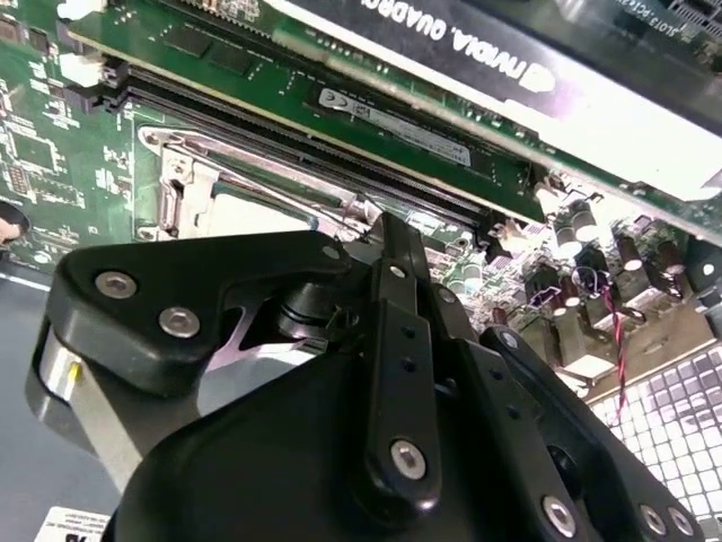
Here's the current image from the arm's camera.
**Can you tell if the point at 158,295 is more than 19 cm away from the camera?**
no

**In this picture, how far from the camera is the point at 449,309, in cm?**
12.2 cm

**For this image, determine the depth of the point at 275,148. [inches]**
6.1 in

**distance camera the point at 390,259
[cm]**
12.8 cm

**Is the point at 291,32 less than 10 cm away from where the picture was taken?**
yes

